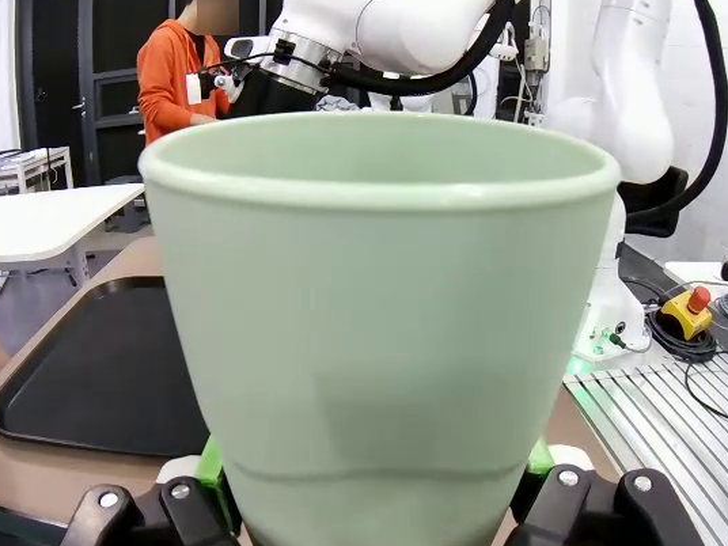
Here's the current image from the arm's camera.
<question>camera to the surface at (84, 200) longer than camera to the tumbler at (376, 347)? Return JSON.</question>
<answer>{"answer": true}</answer>
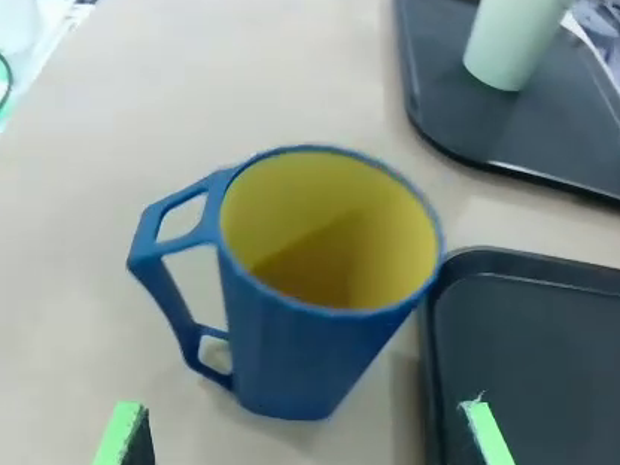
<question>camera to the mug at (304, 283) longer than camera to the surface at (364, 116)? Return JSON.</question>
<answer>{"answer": false}</answer>
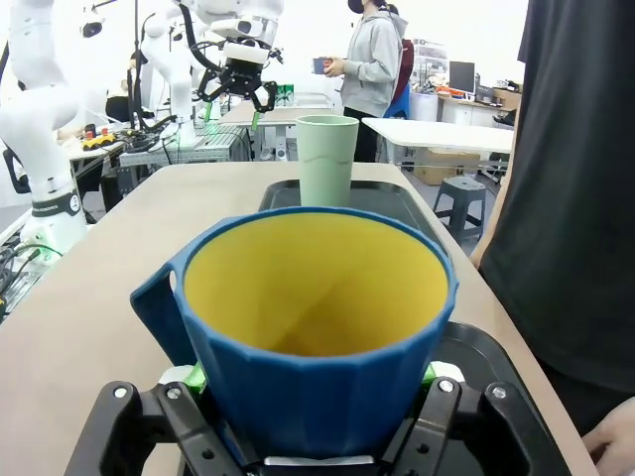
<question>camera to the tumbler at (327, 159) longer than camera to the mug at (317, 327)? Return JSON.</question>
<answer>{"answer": true}</answer>
